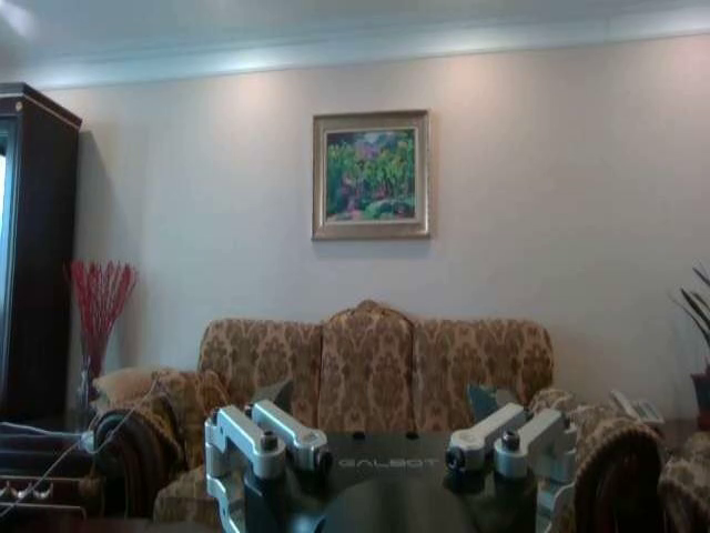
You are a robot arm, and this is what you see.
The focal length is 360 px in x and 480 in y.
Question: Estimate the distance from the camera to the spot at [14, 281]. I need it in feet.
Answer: 7.2

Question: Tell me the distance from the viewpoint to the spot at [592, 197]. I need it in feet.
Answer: 7.4

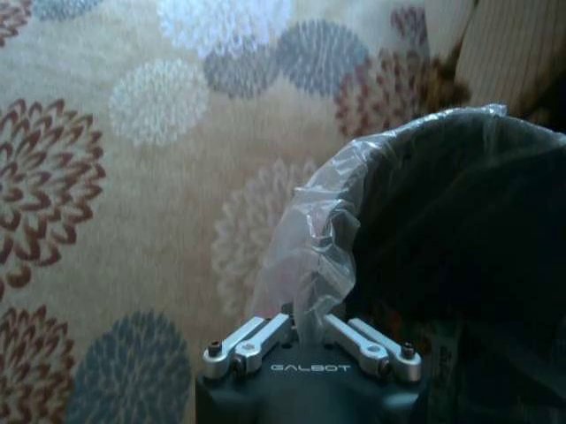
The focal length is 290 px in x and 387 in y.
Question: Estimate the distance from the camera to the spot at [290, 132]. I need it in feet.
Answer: 2.3

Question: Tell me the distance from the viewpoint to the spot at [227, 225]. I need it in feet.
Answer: 2.2

